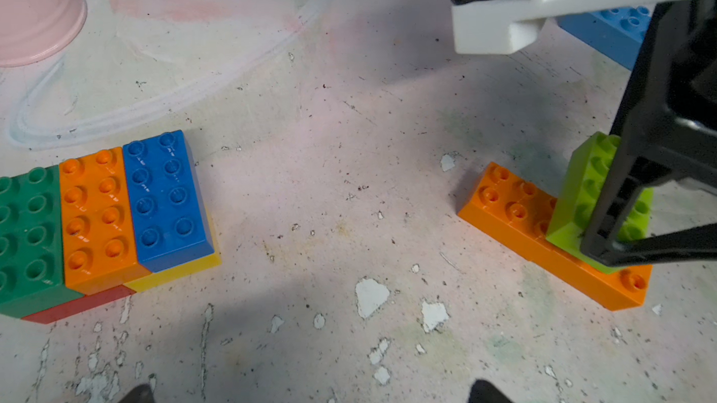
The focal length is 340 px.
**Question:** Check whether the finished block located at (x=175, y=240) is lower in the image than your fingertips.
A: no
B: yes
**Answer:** A

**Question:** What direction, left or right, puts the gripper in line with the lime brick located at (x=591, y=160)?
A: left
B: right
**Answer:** B

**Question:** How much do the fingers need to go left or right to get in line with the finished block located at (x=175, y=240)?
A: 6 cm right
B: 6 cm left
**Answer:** B

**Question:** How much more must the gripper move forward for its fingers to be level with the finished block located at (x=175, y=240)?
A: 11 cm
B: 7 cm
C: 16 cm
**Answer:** B

